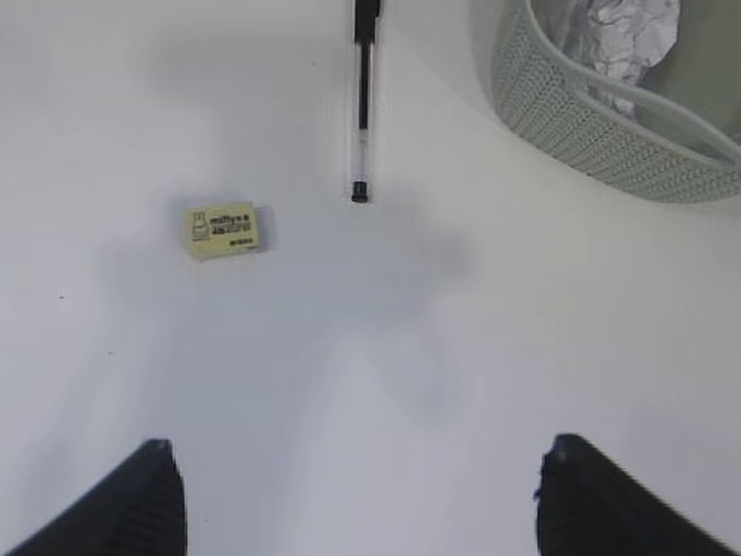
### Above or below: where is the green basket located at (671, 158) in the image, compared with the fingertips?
above

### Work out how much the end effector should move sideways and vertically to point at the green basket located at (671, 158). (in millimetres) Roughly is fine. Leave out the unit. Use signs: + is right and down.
(132, -6)

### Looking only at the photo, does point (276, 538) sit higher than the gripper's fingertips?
no

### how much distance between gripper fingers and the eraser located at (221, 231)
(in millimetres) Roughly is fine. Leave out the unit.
226

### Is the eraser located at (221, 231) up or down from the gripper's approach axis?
down

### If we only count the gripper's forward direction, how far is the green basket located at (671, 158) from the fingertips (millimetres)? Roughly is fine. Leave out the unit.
193

